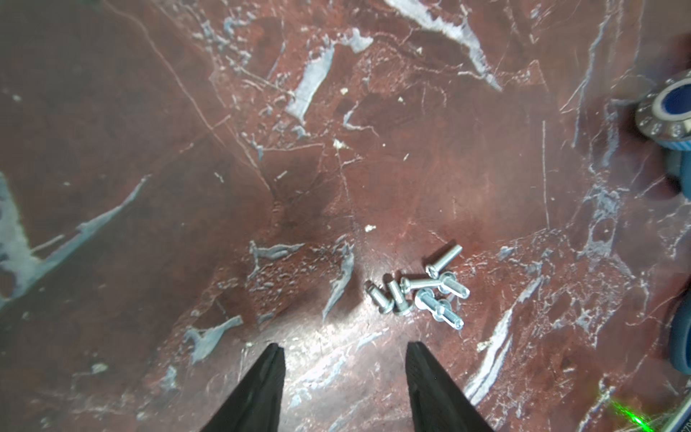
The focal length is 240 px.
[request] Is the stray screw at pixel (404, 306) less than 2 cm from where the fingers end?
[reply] No
